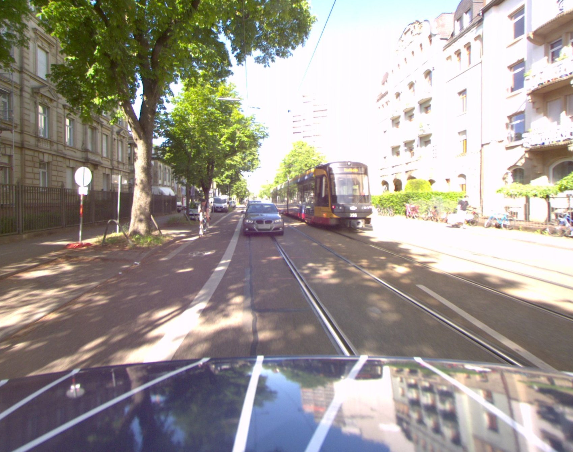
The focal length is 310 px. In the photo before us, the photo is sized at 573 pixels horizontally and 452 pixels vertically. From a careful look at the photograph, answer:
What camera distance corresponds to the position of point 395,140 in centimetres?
3773

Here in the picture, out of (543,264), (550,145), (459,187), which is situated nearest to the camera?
(543,264)

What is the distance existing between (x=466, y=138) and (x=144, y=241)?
27.2 meters

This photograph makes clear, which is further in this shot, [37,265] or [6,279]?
[37,265]

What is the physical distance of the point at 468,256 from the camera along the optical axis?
367 inches

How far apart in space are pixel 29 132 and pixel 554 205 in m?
31.9

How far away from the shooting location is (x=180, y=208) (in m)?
34.5

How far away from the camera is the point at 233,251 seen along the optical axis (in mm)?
9889

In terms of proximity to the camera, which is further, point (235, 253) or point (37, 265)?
point (235, 253)

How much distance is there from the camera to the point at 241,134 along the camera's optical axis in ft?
82.3

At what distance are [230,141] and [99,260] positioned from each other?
25.6m

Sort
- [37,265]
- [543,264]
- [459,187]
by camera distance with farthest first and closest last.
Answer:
[459,187], [543,264], [37,265]

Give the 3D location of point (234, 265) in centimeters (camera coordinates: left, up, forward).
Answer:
(138, -99, 775)

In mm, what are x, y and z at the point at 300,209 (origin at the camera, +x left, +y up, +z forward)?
(-805, 1138, 20663)

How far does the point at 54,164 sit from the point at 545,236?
27.9m

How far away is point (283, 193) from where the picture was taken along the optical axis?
31787 millimetres

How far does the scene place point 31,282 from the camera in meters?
6.07

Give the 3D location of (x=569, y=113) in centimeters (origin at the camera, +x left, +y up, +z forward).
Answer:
(-1566, 638, 1819)

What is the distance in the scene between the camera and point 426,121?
103ft

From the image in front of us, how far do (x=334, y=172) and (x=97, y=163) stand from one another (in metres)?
22.4

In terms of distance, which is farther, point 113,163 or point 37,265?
point 113,163

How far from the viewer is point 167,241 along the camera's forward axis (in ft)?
36.7

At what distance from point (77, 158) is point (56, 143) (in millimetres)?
2594
